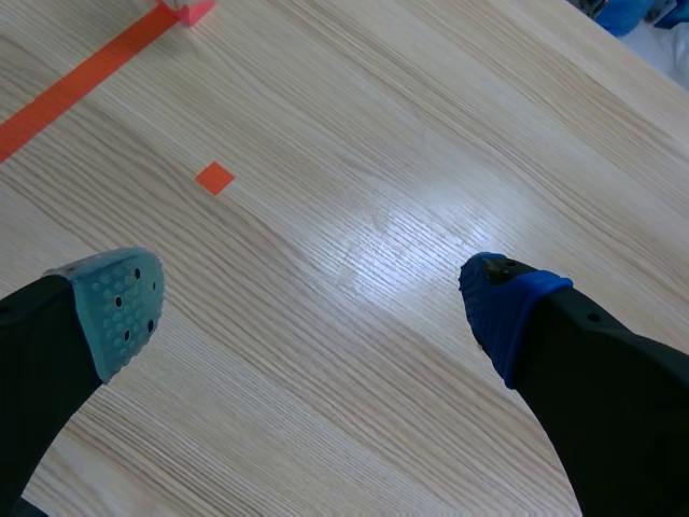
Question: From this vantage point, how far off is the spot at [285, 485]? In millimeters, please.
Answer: 256

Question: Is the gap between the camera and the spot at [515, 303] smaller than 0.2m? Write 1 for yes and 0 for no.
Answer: 1

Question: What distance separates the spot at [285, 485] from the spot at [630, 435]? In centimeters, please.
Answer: 23.5

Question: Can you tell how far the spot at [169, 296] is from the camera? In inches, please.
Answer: 10.7

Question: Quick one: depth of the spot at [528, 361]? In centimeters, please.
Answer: 9.6

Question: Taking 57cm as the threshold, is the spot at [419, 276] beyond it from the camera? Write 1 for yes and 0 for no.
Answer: 0

